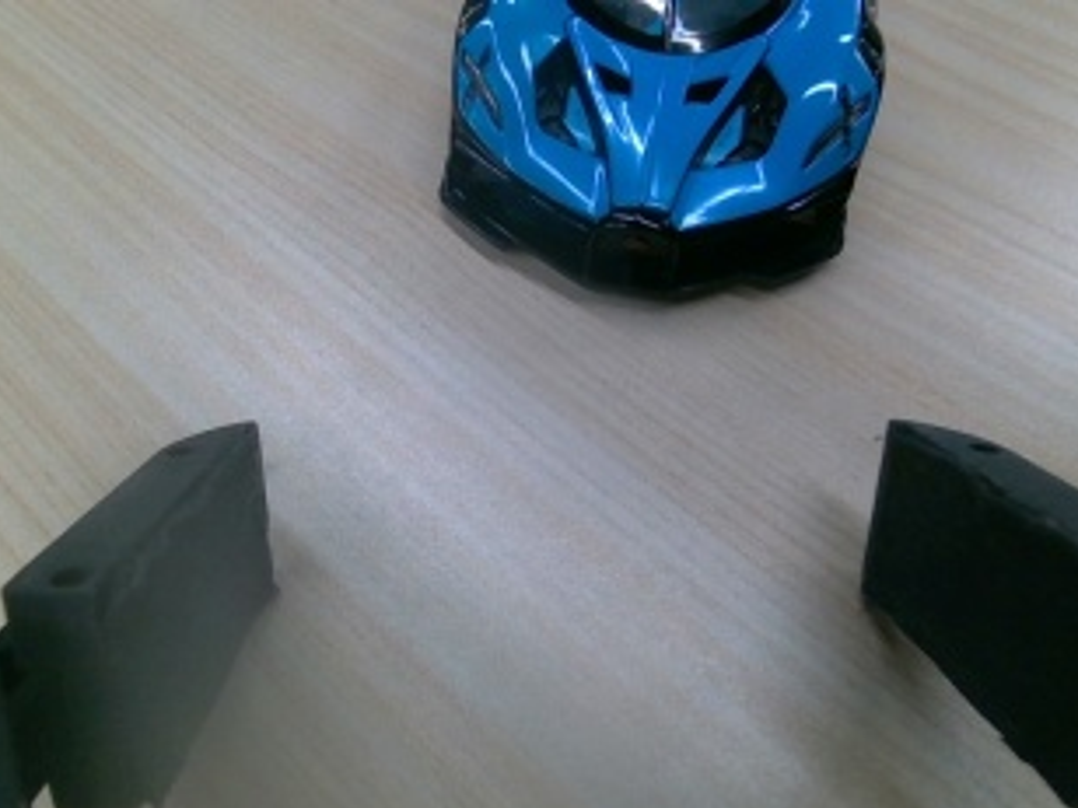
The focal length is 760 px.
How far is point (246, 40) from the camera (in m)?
0.16
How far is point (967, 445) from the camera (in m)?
0.08
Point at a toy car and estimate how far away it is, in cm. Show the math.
Pixel: (666, 131)
Edges: (449, 146), (862, 146)
Apparent size = 862 - 449 = 413 px
True size: about 6.5 cm
Distance from the camera = focal length * true size / apparent size = 760 * 6.5 / 413 = 12.0 cm
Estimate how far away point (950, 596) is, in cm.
7.6
